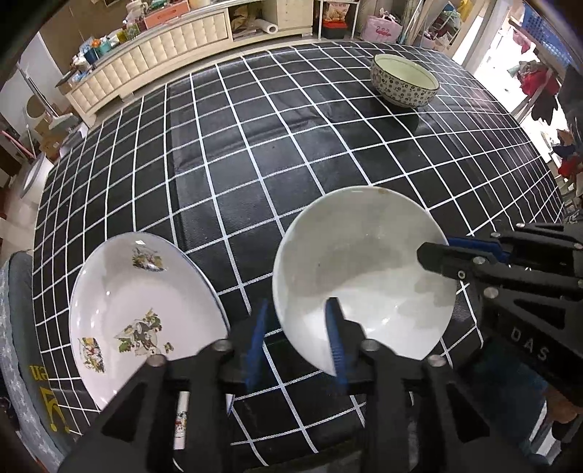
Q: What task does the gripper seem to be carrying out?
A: Picking up or moving a bowl
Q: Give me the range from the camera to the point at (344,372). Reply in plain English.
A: Close to 68 millimetres.
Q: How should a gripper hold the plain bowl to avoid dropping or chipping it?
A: Grip the rim firmly but gently, keeping it level
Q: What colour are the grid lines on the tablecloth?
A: White
